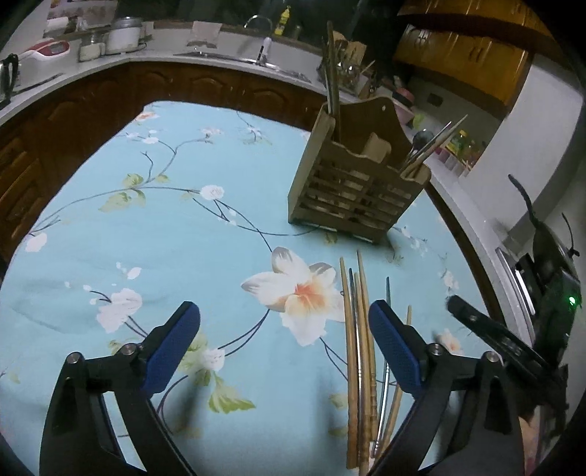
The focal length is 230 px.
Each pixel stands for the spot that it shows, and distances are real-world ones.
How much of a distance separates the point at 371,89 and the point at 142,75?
1507 mm

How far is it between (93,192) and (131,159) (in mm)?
86

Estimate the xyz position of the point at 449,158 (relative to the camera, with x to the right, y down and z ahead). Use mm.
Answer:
(846, -413, 855)

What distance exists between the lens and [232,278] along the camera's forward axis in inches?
8.21

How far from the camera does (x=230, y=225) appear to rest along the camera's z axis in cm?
25.1

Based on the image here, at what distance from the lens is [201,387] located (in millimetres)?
136

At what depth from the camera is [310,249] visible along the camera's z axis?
0.268 metres

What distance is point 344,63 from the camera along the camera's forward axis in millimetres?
1138

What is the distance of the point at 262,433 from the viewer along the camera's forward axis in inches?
4.91

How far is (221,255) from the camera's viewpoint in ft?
0.724

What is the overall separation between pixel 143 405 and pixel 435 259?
45.8cm

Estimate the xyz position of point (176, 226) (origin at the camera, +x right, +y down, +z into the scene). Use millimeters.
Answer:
(-113, -15, 224)

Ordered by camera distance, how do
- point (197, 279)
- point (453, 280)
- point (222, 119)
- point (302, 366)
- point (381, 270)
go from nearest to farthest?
point (302, 366) < point (197, 279) < point (381, 270) < point (453, 280) < point (222, 119)

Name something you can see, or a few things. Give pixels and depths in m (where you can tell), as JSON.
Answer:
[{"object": "white countertop", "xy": [219, 60], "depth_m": 0.901}, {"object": "black pan", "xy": [546, 241]}, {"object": "wooden slatted utensil holder", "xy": [358, 183], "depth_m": 0.243}, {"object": "floral blue tablecloth", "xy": [184, 227], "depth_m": 0.227}]

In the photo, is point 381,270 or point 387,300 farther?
point 381,270

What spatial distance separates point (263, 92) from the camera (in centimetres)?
102.7

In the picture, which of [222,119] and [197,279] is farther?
[222,119]

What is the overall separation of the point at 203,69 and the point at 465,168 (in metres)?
1.412
